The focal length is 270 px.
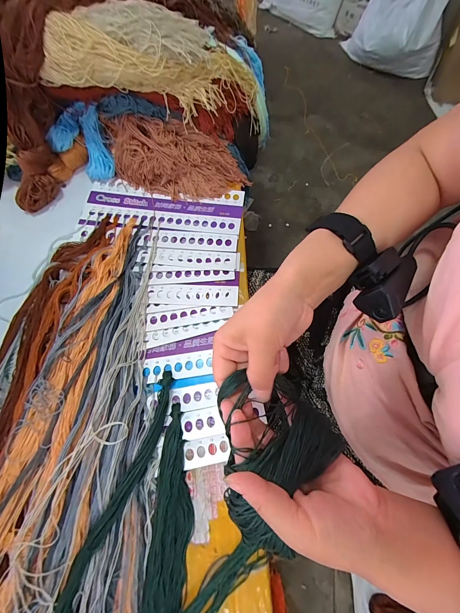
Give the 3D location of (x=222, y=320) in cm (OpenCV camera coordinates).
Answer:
(-1.0, 1.8, 36.0)

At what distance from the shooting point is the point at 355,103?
1166 millimetres

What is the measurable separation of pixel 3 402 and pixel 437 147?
0.522 metres

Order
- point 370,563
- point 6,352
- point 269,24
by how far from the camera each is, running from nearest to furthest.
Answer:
point 370,563 < point 6,352 < point 269,24

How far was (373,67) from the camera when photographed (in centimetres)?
111.5

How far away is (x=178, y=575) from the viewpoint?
0.932ft

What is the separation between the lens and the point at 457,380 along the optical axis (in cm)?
19.3

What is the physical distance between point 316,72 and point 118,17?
45.87 inches

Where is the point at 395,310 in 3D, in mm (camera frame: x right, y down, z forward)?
(137, 3, 221)

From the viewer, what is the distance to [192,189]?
1.362 feet

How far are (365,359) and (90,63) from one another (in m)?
0.466

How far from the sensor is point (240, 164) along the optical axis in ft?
1.383

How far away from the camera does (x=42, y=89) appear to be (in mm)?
337

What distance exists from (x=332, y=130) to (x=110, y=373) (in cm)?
128.2

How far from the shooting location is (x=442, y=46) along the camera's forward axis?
1.127 m

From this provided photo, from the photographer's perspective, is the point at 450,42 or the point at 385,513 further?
the point at 450,42

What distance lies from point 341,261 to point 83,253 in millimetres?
340

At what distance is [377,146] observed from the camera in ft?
3.472

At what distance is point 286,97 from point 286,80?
0.066 metres

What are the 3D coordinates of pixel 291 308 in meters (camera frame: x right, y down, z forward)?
(0.048, 0.001, 0.211)

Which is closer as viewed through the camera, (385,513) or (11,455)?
(385,513)

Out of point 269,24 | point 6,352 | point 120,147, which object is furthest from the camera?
point 269,24

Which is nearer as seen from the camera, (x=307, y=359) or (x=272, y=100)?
(x=307, y=359)
